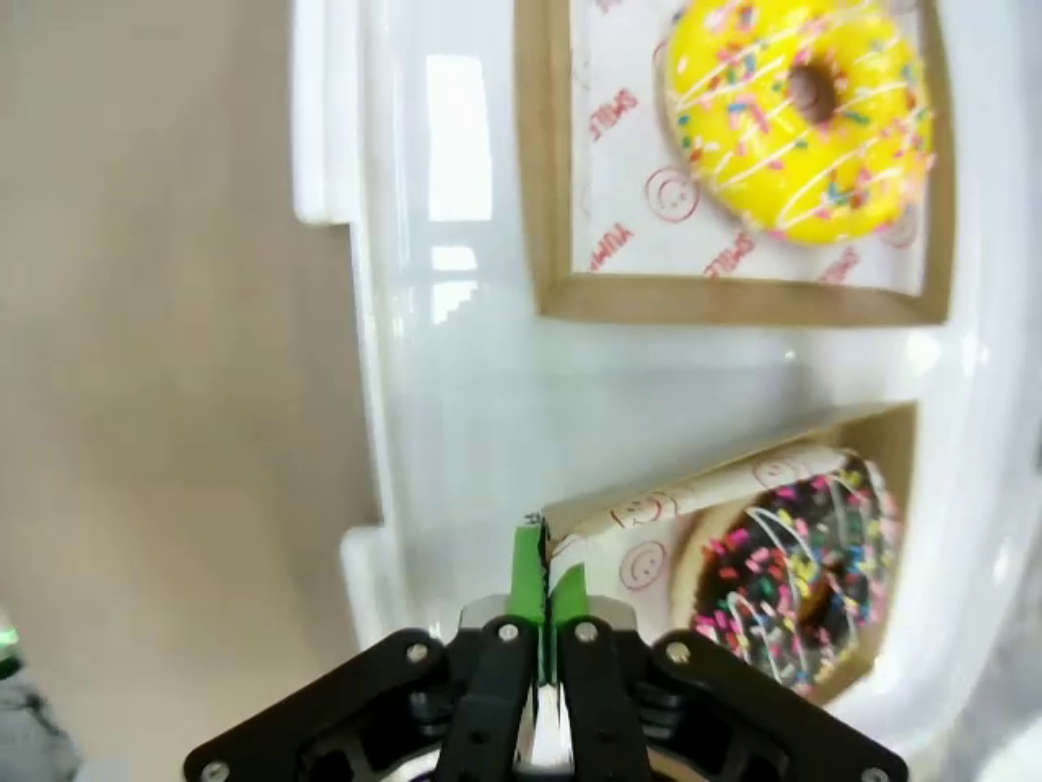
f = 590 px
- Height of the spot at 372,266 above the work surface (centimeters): 1.7
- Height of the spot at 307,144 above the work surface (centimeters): 2.7
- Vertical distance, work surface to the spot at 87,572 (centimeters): 0.0
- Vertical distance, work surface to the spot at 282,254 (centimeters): 0.0
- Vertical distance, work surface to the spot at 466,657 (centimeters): 11.1
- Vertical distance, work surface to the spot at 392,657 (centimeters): 11.4
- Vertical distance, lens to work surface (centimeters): 19.2
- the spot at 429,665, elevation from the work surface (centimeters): 11.6
